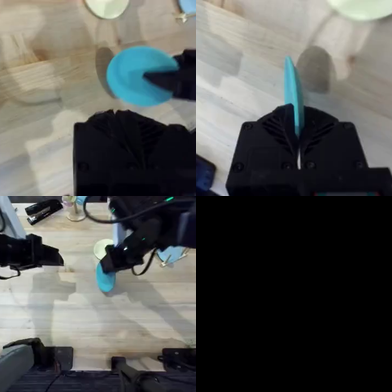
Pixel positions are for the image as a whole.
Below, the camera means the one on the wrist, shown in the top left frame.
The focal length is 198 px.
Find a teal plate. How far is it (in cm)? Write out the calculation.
Position in the image: (136, 73)
Endpoints: (134, 104), (147, 46)
Size in the image = √((147 - 134)² + (104 - 46)²) = 59 px
Real size ≈ 9.6 cm
Distance from the camera = focal length · real size / size in the image = 198 · 9.6 / 59 = 32.2 cm
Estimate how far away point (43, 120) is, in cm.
33.1
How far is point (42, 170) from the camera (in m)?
0.35
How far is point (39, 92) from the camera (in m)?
0.32
